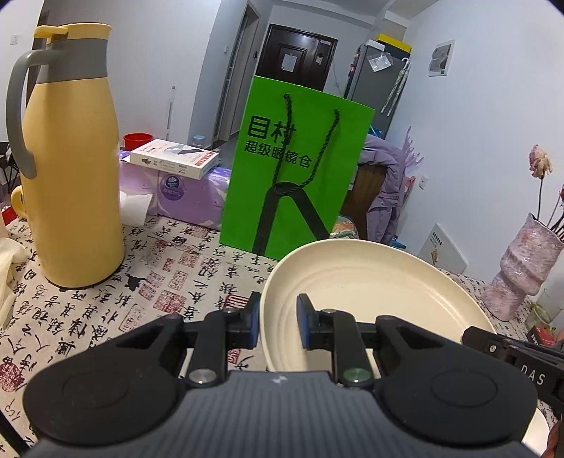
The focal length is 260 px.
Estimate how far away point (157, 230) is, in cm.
41.9
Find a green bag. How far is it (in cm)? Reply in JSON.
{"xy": [269, 220], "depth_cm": 41.2}
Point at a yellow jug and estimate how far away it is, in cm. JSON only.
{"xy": [63, 147], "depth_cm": 18.3}
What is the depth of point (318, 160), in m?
0.344
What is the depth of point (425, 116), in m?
1.797
